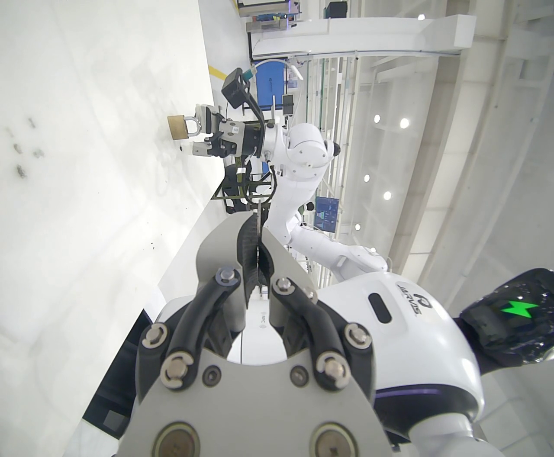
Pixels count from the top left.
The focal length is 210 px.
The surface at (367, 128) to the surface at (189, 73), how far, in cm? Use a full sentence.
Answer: The vector from the surface at (367, 128) to the surface at (189, 73) has a length of 563.4 centimeters.
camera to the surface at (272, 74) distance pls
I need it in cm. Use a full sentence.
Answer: The surface at (272, 74) appears at a camera distance of 460.7 centimeters.
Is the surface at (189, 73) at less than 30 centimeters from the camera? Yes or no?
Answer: no
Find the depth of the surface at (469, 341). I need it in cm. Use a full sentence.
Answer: The surface at (469, 341) appears at a camera distance of 33.4 centimeters.
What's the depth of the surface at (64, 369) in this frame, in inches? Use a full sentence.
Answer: The camera sees the surface at (64, 369) at a depth of 7.4 inches.
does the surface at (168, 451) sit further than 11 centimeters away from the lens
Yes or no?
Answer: no
